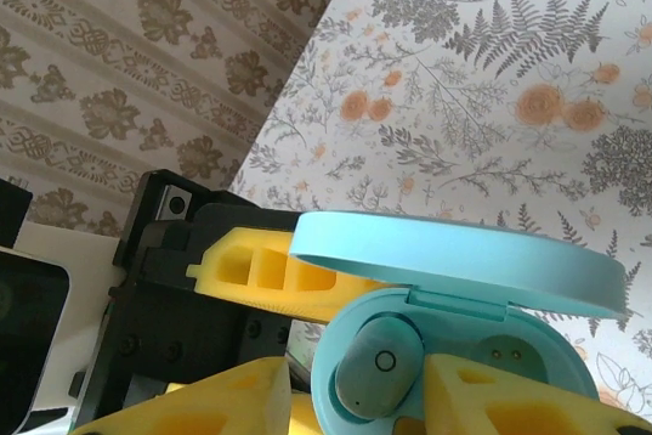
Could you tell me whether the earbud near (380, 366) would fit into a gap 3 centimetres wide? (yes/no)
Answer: yes
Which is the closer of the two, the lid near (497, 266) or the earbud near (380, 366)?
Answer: Going with the lid.
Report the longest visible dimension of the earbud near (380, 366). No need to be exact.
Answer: I'd put the earbud near (380, 366) at 2 centimetres.
